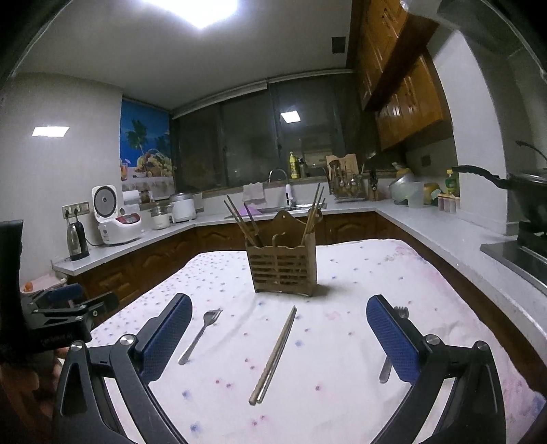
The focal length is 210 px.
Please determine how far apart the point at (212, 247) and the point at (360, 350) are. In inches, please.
It's about 62.2in.

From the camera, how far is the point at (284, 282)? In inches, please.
Estimated at 18.3in.

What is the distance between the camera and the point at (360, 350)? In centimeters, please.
Roughly 25.8cm from the viewpoint.

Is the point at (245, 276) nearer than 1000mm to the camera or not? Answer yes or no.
Yes

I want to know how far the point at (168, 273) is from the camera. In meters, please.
Its depth is about 1.343m.

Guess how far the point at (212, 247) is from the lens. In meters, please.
Close to 1.689m.

